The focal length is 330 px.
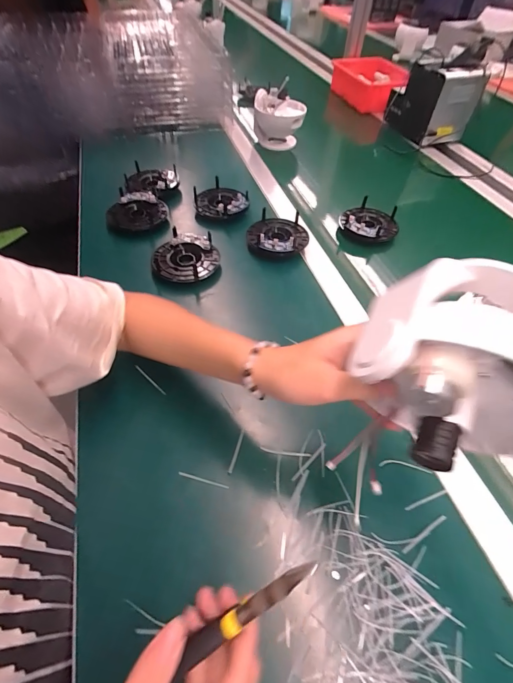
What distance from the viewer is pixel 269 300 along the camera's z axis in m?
0.560

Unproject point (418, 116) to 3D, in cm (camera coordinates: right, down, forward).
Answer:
(40.5, -56.2, 83.2)

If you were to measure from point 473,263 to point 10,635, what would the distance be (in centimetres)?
35.2

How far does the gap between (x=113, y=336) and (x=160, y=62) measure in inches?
30.99

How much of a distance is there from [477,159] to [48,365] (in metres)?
1.002

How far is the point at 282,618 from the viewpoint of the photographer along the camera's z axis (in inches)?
10.44

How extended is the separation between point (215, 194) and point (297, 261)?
0.237 meters

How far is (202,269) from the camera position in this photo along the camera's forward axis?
50.4 centimetres

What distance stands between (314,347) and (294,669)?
0.795ft

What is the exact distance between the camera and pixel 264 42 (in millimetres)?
1573

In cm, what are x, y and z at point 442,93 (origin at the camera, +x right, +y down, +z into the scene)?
(43.1, -57.6, 77.1)

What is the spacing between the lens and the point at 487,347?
0.151 meters

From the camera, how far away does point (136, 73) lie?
2.434 ft

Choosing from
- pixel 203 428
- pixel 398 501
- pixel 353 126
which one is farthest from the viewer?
pixel 353 126

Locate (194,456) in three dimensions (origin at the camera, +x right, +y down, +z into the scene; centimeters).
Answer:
(-6.5, 12.1, 35.0)

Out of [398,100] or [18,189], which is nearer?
[18,189]

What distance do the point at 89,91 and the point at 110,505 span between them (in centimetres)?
86.8

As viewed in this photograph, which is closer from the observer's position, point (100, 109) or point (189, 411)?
point (189, 411)

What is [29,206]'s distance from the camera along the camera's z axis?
0.808 meters

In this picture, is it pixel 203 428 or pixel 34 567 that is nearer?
pixel 34 567

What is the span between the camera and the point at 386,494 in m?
0.323

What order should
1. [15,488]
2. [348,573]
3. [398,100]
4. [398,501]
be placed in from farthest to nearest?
[398,100] > [398,501] > [348,573] > [15,488]

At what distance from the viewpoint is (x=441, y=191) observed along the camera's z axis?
32.49 inches
